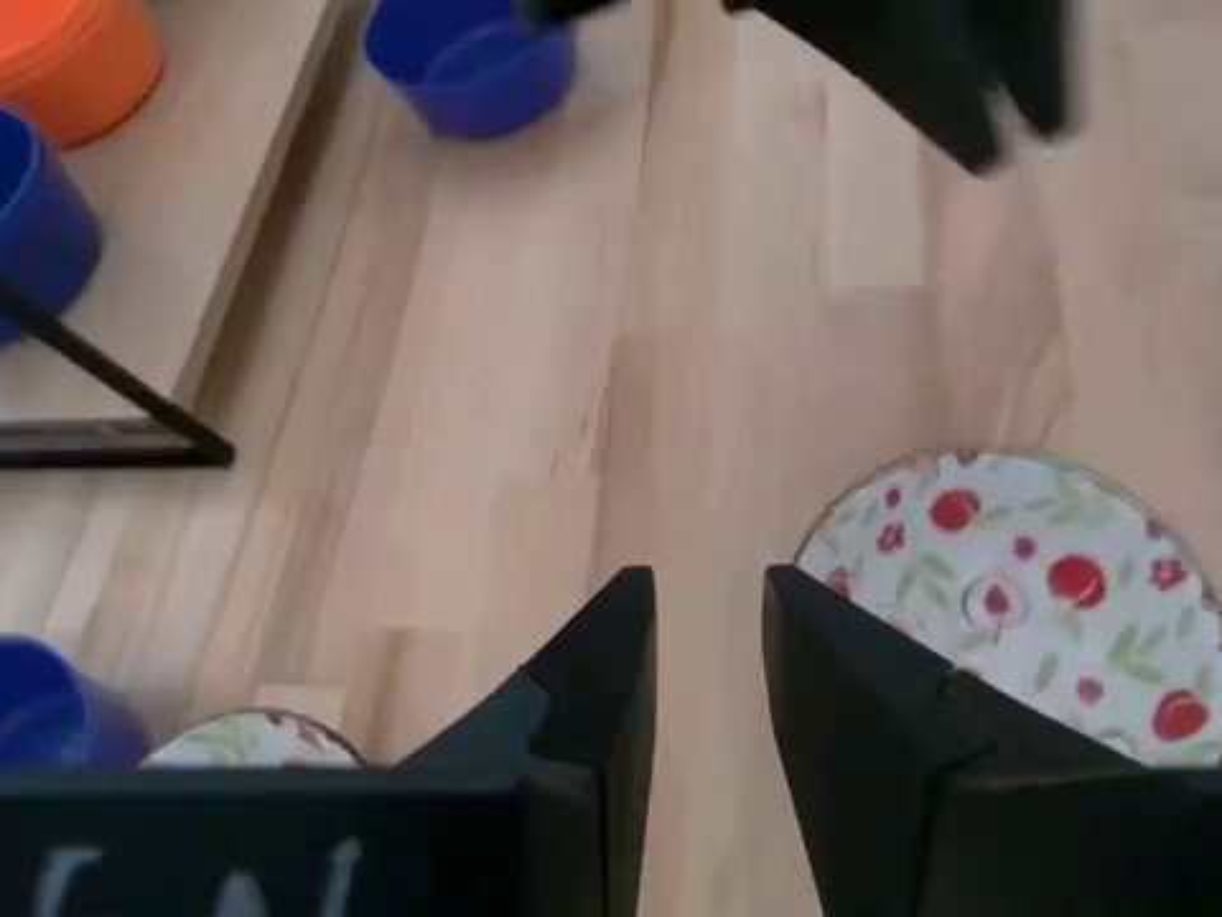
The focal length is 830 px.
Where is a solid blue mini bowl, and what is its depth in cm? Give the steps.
Position in the image: (469, 49)
Edge pixels: (378, 70), (576, 70)
Span in pixels = 576 − 378 = 198 px
True span ≈ 11.0 cm
Depth = focal length × true span / span in pixels = 830 × 11.0 / 198 = 46.1 cm
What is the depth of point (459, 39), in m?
0.488
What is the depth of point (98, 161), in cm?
44.6
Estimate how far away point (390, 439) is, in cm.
38.0
